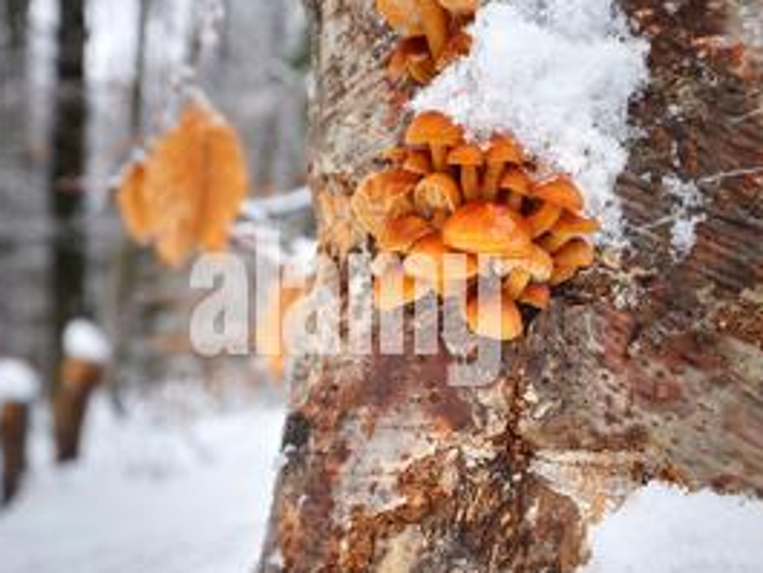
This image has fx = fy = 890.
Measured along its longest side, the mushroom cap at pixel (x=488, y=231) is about 40 mm.
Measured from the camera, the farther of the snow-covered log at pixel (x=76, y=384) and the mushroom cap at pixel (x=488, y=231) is the snow-covered log.
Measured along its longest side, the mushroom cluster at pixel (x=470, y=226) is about 115 mm.
